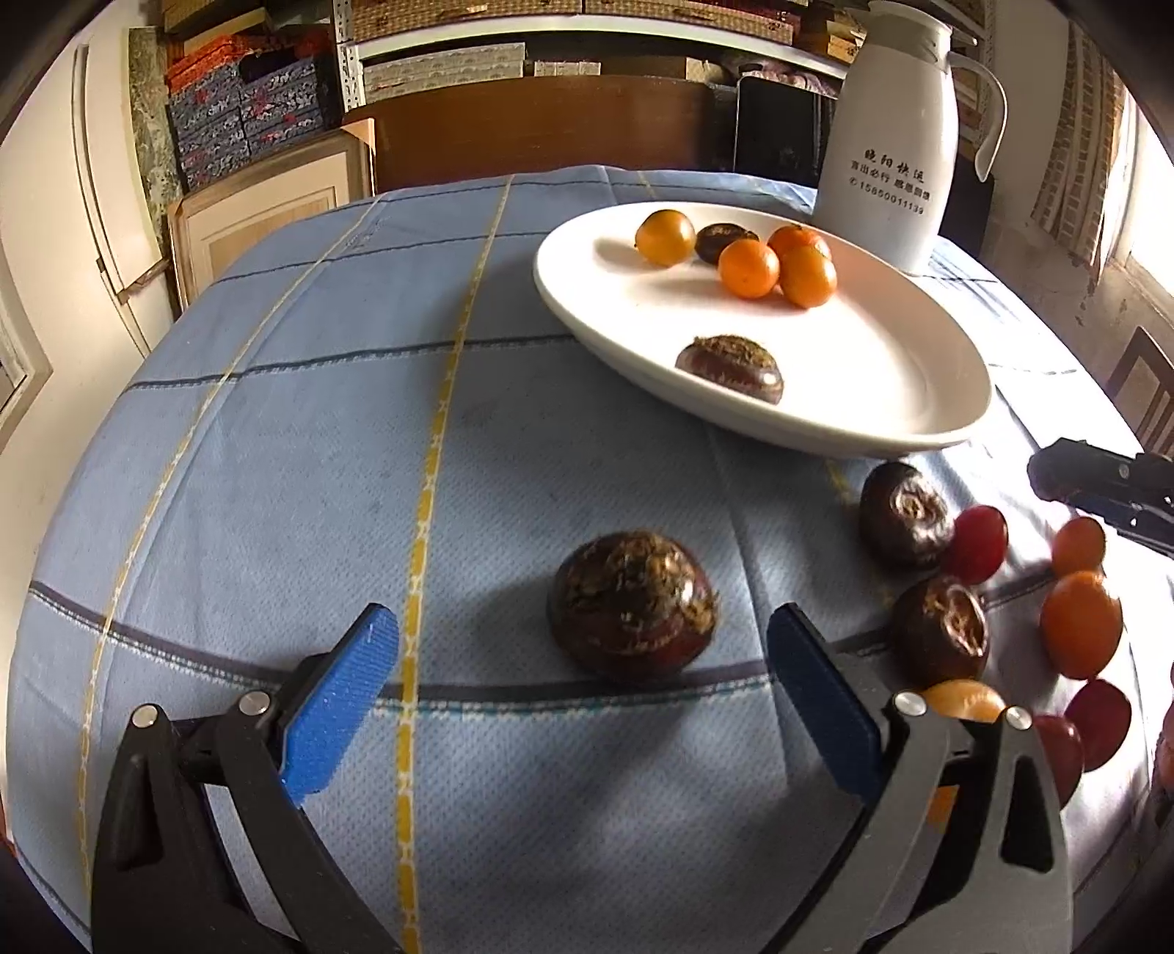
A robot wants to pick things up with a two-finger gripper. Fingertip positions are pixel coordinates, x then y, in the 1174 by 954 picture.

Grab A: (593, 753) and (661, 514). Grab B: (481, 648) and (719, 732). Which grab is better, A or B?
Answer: A

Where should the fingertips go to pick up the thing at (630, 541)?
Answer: [[514, 589], [744, 647]]

